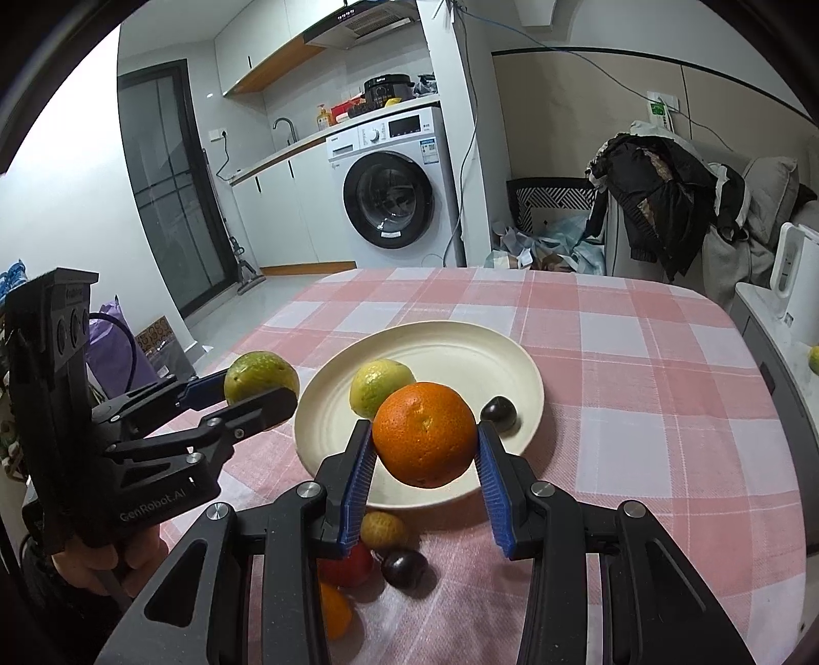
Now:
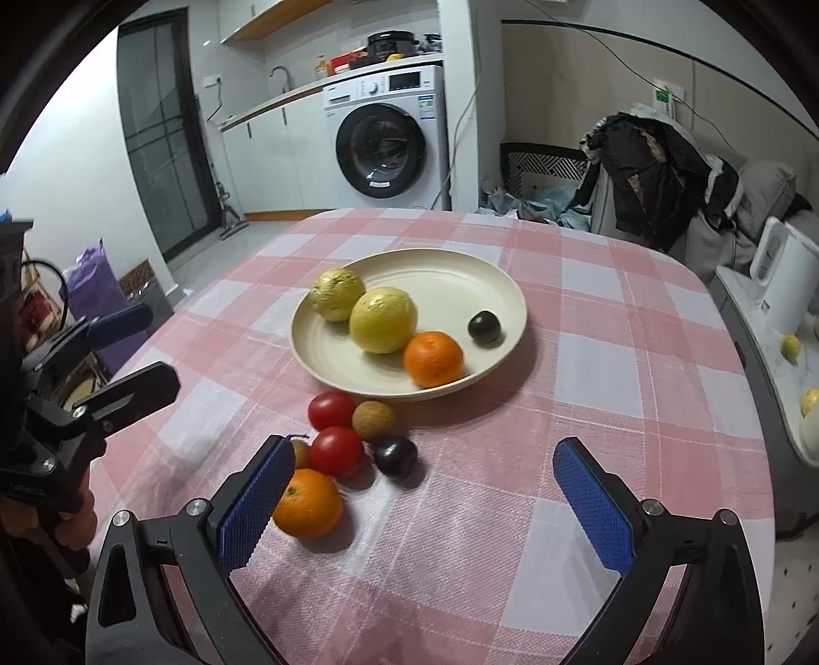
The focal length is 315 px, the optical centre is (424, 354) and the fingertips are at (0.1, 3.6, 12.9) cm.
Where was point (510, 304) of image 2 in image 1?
[526, 383]
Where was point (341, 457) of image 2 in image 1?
[347, 571]
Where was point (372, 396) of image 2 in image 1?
[380, 508]
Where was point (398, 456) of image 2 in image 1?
[407, 568]
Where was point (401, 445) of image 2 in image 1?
[409, 557]
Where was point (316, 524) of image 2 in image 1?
[326, 629]
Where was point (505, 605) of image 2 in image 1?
out of view
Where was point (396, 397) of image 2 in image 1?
[404, 508]
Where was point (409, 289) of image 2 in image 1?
[418, 367]
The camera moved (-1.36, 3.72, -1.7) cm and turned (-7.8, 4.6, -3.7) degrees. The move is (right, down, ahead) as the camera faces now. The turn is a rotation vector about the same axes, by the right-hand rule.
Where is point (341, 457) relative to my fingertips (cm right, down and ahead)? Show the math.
Match in image 1: (347, 571)
Lens distortion: too large to triangulate
Depth ≈ 16.3 cm
Right of the camera ≈ -4.6 cm
Down from the camera ≈ 5.7 cm
From the fingertips = (right, down, depth) - fingertips = (-4.6, 5.7, 16.3) - (0.1, 3.6, 12.9) = (-4.7, 2.1, 3.4) cm
Would closing now pinch that exact spot? no
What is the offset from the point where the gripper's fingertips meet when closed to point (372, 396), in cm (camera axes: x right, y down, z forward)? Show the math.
Match in image 1: (380, 508)
Lens distortion: too large to triangulate
Depth ≈ 18.9 cm
Right of the camera = (x - centre x) * depth / focal length = (372 - 424) * 18.9 / 315 = -3.1 cm
Down from the camera = (y - centre y) * depth / focal length = (396 - 354) * 18.9 / 315 = 2.5 cm
From the fingertips = (right, down, depth) - fingertips = (-3.1, 2.5, 18.9) - (0.1, 3.6, 12.9) = (-3.2, -1.1, 6.0) cm
Would closing now pinch that exact spot? no
